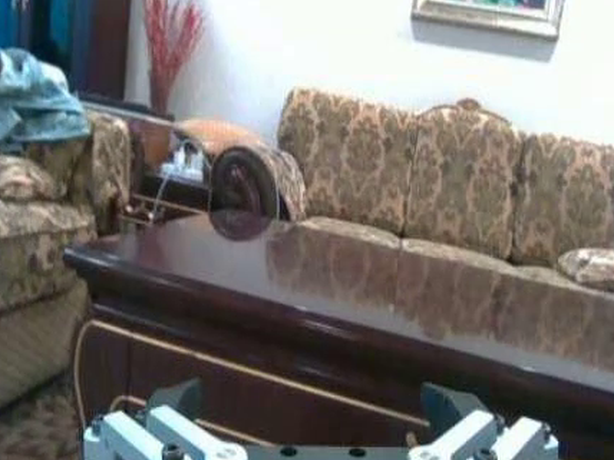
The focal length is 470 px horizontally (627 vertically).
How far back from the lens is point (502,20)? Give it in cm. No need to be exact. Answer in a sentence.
Seen from the camera, point (502,20) lies at a depth of 259 cm.
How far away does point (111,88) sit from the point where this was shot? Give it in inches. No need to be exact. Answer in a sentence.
In this image, the depth of point (111,88) is roughly 113 in.
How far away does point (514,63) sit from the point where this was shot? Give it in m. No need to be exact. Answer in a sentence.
Point (514,63) appears at a camera distance of 2.62 m.
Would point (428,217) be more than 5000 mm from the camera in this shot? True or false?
false
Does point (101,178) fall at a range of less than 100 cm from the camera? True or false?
false
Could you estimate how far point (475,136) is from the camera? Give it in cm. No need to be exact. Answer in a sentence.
The range from the camera to point (475,136) is 240 cm.
